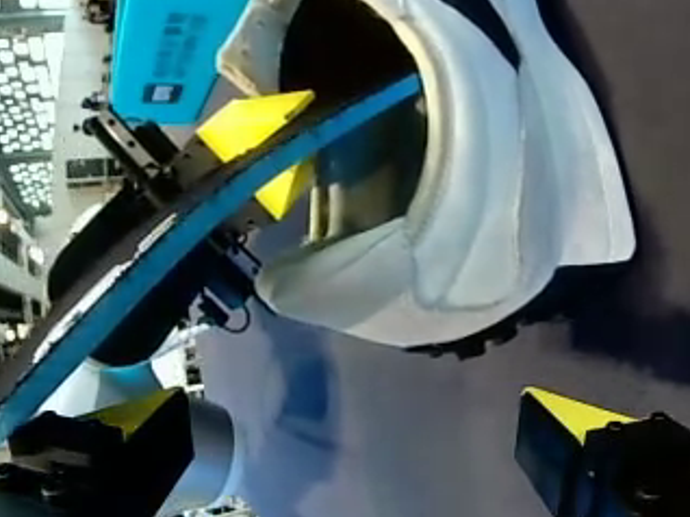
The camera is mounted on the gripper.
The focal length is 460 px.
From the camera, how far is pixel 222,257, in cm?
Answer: 22
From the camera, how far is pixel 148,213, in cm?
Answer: 20
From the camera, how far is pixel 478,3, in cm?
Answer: 13
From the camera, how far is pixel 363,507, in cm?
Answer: 35
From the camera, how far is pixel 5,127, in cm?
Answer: 571
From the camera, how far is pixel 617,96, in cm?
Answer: 14
